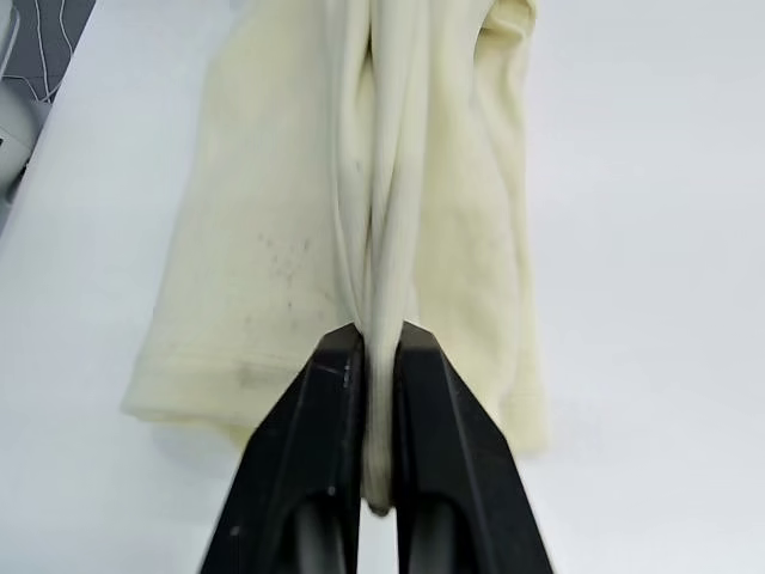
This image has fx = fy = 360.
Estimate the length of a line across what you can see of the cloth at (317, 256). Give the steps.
Physical size ≈ 15.4 cm
Edges: (169, 256), (528, 256)
Size in the image = 528 − 169 = 359 px
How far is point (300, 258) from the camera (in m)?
0.147
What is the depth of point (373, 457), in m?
0.073
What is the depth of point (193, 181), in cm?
17.1
